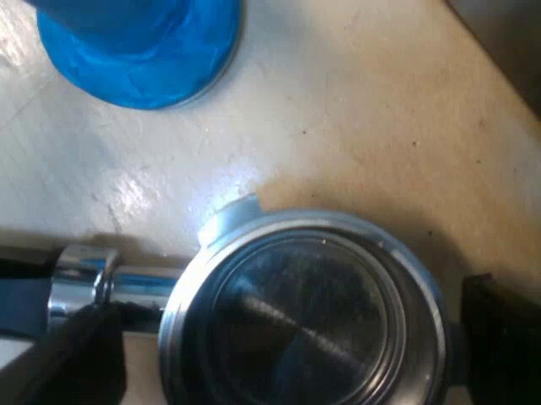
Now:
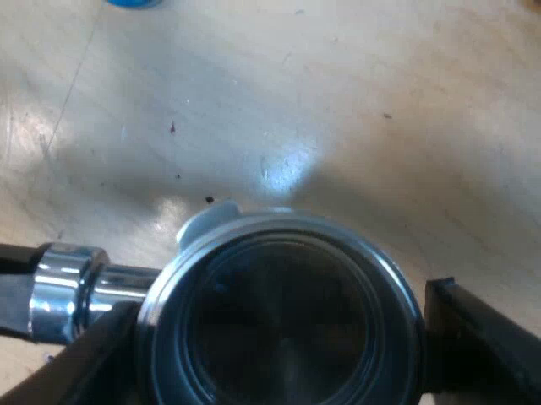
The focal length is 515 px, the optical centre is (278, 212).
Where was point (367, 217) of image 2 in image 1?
out of view
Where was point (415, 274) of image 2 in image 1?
out of view
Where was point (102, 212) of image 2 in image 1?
out of view
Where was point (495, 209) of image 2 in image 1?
out of view
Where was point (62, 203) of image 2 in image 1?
out of view
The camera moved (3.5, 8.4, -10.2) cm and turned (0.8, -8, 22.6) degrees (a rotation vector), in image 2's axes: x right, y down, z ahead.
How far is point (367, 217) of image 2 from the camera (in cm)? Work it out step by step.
Same point in image 1: out of view, so can't triangulate
Estimated depth: about 24.7 cm
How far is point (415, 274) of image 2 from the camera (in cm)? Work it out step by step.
Same point in image 1: out of view, so can't triangulate
Estimated depth: about 24.7 cm
